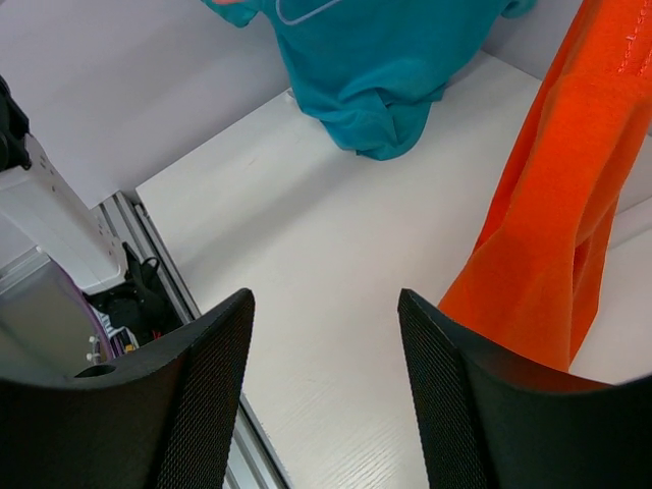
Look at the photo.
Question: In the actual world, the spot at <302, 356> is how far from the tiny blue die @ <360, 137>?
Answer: Not in the image

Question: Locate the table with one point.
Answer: <336, 255>

